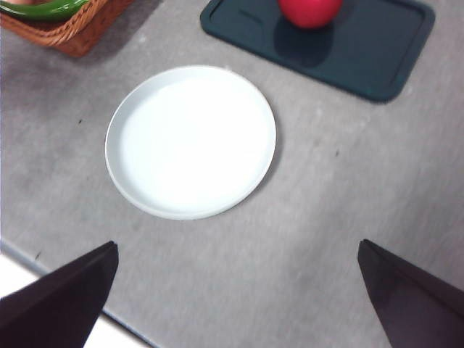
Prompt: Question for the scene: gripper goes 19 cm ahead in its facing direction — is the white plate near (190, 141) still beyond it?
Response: Yep

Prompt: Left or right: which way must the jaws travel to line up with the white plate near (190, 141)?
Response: Left

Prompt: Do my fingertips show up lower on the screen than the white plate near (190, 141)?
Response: Yep

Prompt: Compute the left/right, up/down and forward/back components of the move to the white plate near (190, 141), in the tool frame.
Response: 5.4 cm left, 2.8 cm down, 25.1 cm forward

